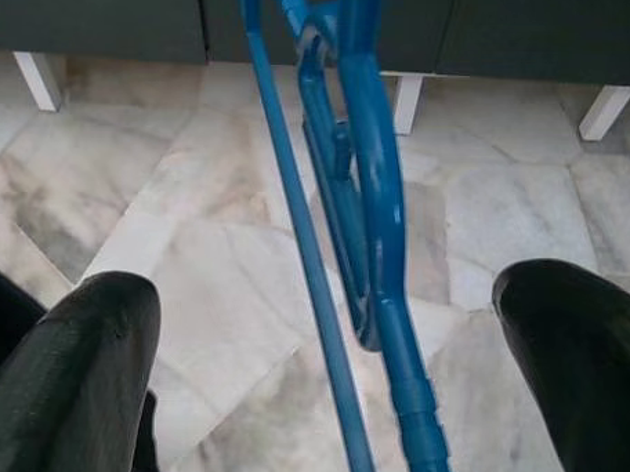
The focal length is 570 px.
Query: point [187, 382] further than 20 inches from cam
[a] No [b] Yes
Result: [b]
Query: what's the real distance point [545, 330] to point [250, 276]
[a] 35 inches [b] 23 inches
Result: [a]
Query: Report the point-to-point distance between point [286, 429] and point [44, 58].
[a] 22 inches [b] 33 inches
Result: [b]
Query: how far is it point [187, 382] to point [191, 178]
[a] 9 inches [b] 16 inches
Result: [b]
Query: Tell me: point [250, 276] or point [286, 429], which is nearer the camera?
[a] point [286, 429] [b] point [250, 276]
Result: [a]
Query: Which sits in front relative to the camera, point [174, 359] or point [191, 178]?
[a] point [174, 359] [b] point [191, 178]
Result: [a]
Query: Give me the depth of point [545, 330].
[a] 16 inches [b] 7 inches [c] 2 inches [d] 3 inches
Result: [d]
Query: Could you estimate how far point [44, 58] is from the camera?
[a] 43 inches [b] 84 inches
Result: [a]
